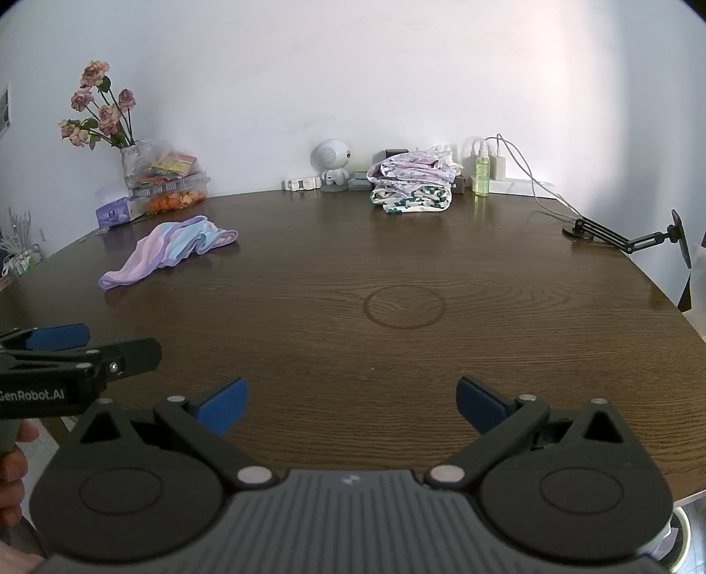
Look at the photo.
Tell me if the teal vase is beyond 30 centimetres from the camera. not found
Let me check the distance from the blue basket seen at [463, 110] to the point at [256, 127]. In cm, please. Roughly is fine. blue basket not found
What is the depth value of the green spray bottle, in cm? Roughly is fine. 65
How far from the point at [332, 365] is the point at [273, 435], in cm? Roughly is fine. 7
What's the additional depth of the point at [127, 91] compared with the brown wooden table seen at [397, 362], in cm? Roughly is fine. 42
